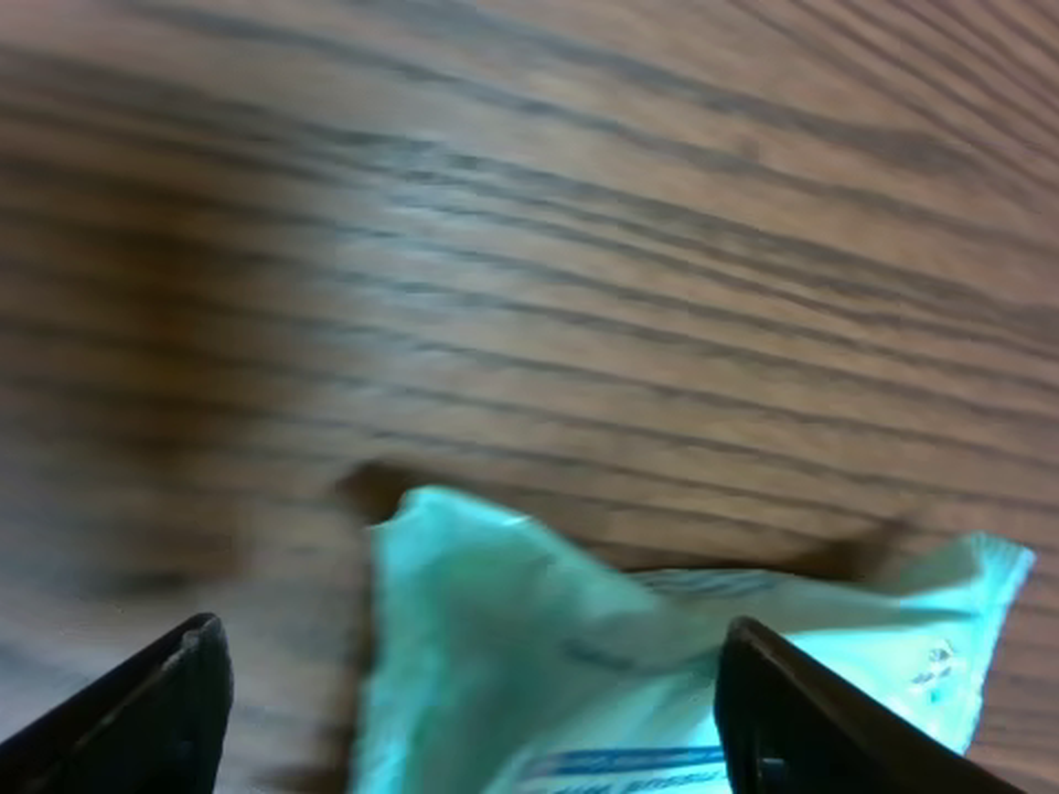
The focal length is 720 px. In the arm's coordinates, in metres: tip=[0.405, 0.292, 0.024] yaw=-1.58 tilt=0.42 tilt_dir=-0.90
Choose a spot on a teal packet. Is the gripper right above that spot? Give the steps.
Teal packet: pixel (543, 682)
Spot straight below the gripper: (423, 587)
Offset right in the image ≈ 0.017 m
Offset up in the image ≈ -0.016 m
Image right, in the arm's axes = (cos(yaw), sin(yaw)) = (cos(-1.58), sin(-1.58)) = (-0.009, -1.000)
Image up, in the arm's axes = (-sin(yaw), cos(yaw)) = (1.000, -0.009)
Move = offset right × image right + offset up × image up = 0.017 × (-0.009, -1.000) + (-0.016) × (1.000, -0.009) = (-0.016, -0.017) m
Target = tip + move = (0.405, 0.292) + (-0.016, -0.017) = (0.389, 0.275) m
Length of the move = √((-0.016)² + (-0.017)²) = 0.023 m
Lined up (within 0.02 m)? 0.023 ≥ 0.02, so no
